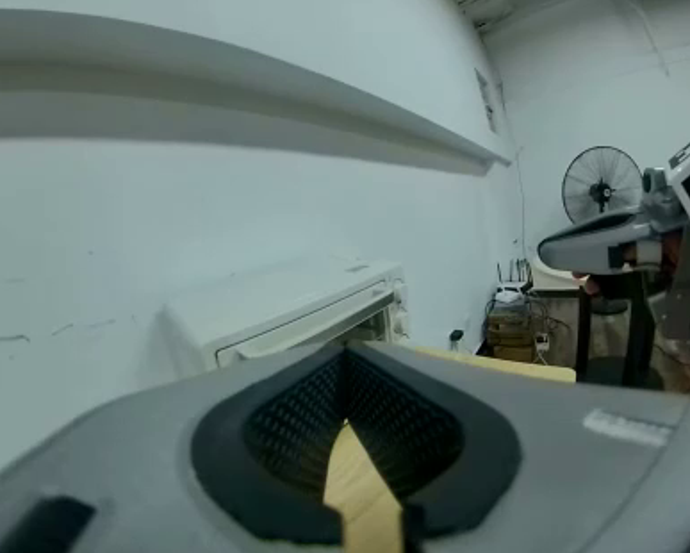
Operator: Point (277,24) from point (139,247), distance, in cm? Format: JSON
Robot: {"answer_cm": 56.2}
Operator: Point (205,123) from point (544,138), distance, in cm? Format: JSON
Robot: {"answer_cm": 307.5}
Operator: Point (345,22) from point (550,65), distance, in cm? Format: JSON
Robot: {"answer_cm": 284.8}
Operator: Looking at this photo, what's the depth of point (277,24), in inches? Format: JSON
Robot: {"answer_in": 16.4}
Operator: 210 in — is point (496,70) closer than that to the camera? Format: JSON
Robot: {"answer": true}
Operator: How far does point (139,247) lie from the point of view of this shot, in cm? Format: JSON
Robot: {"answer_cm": 44.4}
